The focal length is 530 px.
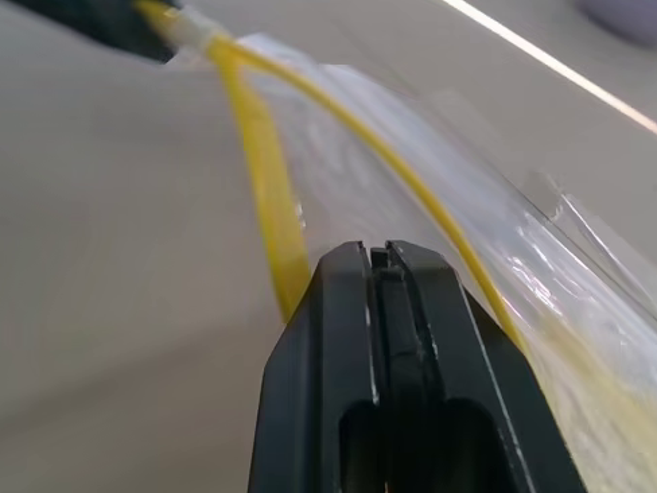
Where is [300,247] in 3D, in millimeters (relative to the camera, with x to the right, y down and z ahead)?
(-5, 0, 106)

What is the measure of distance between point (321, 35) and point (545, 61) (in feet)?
0.503

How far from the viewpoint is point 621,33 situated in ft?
1.288

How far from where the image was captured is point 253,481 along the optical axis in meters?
0.056

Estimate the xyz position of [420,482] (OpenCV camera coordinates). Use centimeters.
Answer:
(1.1, 2.8, 6.3)

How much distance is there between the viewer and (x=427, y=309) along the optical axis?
0.068 metres

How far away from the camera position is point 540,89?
288mm

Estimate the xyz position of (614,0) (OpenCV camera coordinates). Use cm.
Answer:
(21.8, -18.7, 39.1)

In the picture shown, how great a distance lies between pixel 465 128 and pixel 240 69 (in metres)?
0.140

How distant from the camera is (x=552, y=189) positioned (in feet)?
0.737

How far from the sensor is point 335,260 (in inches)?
3.13

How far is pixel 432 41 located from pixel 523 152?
0.090 meters

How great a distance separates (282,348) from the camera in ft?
0.220

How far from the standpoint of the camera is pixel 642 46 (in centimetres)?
38.7

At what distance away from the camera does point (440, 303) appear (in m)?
0.069
